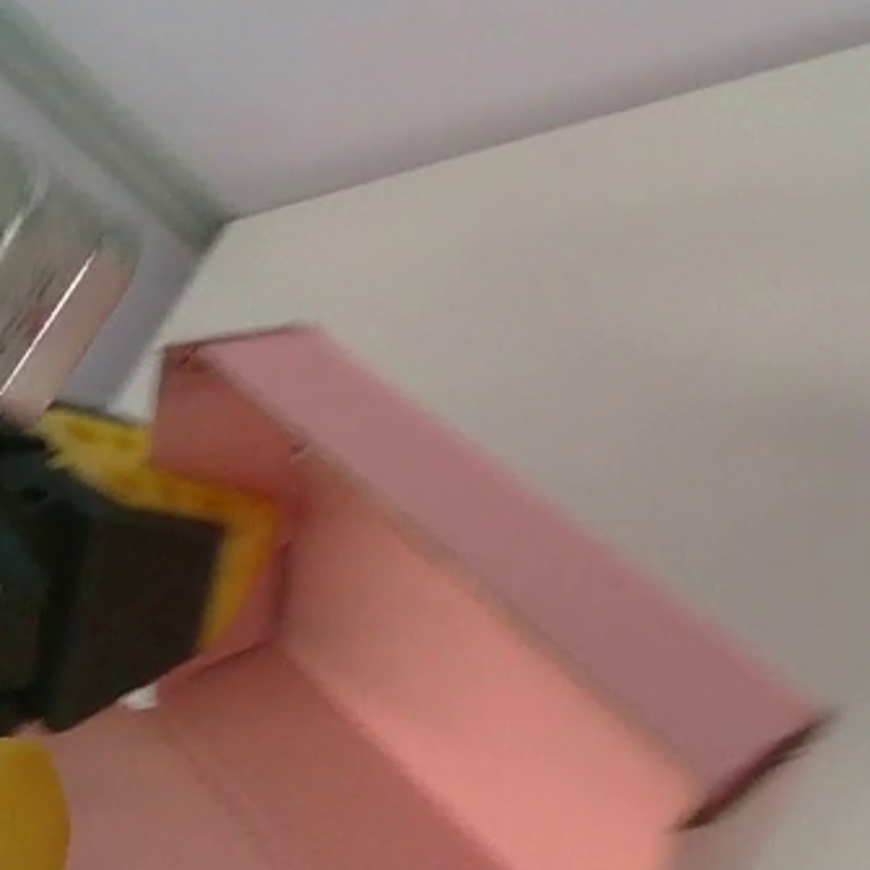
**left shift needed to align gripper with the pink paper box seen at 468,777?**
Yes

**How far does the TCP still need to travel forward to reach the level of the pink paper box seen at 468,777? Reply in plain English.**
The approach-axis offset between the TCP and the pink paper box seen at 468,777 is 4.8 in.

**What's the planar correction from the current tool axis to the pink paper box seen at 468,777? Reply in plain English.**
The alignment correction needed for the pink paper box seen at 468,777 in the gripper's frame is 1.1 in to the left and 5.1 in down.

